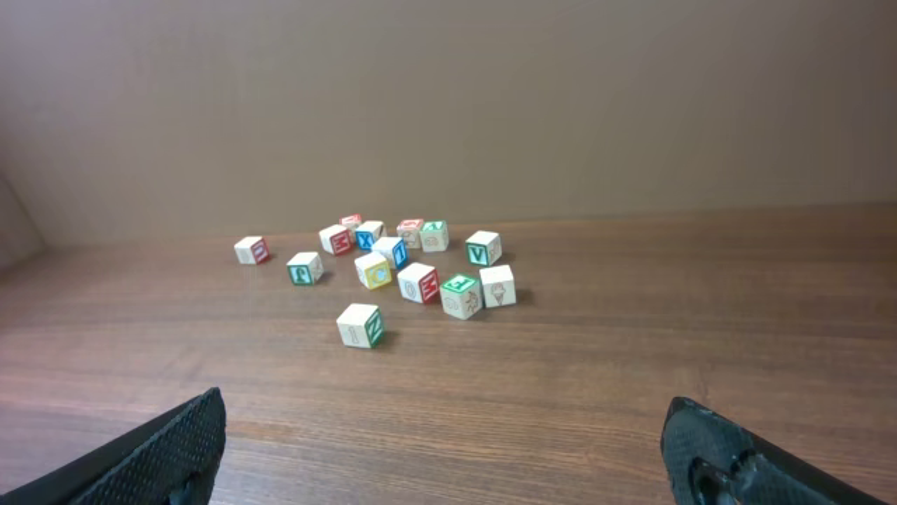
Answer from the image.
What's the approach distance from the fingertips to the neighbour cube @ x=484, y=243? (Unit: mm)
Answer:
Approx. 402 mm
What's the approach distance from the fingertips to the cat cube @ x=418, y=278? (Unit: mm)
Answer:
Approx. 343 mm
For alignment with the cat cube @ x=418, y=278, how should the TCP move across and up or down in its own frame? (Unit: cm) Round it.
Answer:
3 cm left, 15 cm down
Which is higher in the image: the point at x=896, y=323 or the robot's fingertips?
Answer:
The point at x=896, y=323
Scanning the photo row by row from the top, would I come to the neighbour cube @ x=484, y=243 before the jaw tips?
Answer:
Yes
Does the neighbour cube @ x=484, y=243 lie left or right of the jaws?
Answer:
Right
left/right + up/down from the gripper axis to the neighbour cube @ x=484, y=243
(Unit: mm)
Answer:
43 mm right, 135 mm down
